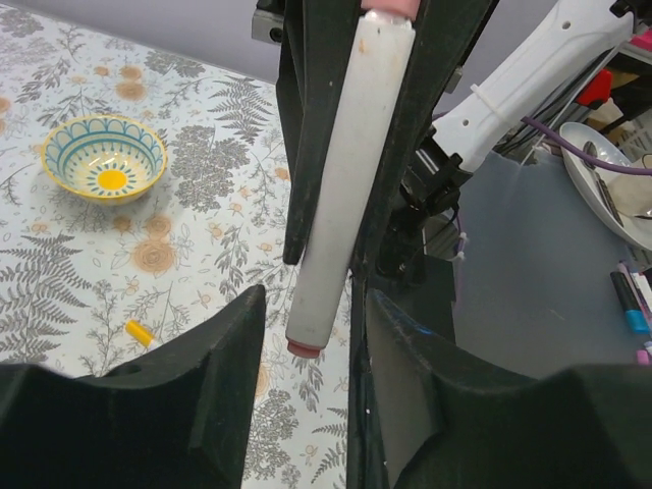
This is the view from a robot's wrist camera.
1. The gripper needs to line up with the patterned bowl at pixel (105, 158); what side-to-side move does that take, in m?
Approximately 0.258 m to the left.
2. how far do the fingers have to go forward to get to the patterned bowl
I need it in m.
It's 0.307 m.
